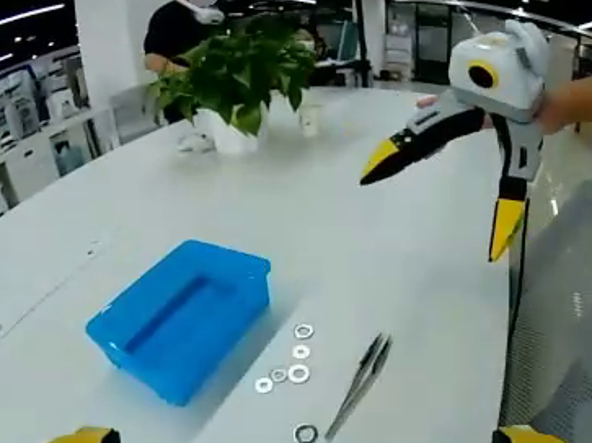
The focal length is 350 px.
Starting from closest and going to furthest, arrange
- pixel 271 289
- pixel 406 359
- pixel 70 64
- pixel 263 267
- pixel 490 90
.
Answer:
pixel 490 90 → pixel 406 359 → pixel 263 267 → pixel 271 289 → pixel 70 64

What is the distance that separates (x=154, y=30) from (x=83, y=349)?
1.53m

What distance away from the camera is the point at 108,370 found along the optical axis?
28.9cm

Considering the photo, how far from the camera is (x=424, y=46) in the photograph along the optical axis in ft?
17.66

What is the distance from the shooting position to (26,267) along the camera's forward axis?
48.0 centimetres

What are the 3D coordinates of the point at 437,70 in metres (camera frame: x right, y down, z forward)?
(2.507, -2.840, 5.474)

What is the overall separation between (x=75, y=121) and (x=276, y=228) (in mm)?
2955

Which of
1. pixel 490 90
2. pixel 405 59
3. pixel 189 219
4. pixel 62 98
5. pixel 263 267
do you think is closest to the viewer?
pixel 490 90

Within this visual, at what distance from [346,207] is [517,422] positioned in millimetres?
400

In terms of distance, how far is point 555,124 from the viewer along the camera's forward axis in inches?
9.65

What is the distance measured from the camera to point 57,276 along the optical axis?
1.463 ft

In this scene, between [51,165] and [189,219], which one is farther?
[51,165]

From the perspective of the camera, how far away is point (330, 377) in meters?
0.28

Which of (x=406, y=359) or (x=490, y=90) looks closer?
(x=490, y=90)

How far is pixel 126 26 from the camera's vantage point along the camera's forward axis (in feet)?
8.33

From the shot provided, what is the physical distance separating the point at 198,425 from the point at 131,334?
0.447 feet

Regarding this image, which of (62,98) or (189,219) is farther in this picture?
(62,98)

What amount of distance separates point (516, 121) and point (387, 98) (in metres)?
1.39

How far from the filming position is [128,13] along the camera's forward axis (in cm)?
248.4

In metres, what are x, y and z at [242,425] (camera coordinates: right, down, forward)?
(-0.045, 0.162, 0.237)

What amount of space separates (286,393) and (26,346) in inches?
13.47

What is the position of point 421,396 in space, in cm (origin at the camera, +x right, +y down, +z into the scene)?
(10.7, 14.4, 24.8)

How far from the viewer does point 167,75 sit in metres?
0.73
